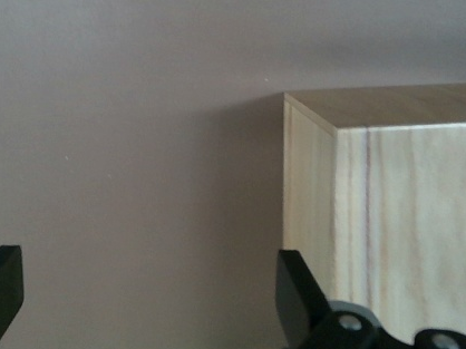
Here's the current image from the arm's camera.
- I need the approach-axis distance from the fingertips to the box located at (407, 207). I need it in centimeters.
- 23.3 cm
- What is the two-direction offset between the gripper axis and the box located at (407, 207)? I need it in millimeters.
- Right 224 mm, down 48 mm
